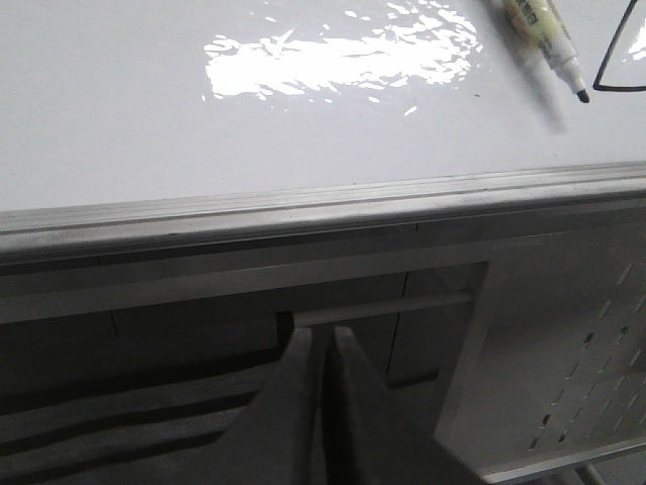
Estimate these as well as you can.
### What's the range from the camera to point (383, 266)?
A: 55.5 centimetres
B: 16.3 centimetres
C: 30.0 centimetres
C

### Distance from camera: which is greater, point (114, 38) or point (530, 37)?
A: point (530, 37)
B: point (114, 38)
A

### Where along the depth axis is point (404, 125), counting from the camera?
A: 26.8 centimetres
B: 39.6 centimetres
A

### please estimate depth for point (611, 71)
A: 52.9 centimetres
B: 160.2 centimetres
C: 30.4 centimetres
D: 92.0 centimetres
C

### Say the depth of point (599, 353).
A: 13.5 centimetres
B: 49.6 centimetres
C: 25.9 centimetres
B

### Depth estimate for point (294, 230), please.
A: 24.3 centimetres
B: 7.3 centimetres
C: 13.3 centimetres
A

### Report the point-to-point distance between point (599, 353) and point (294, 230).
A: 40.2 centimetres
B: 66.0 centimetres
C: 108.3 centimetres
A

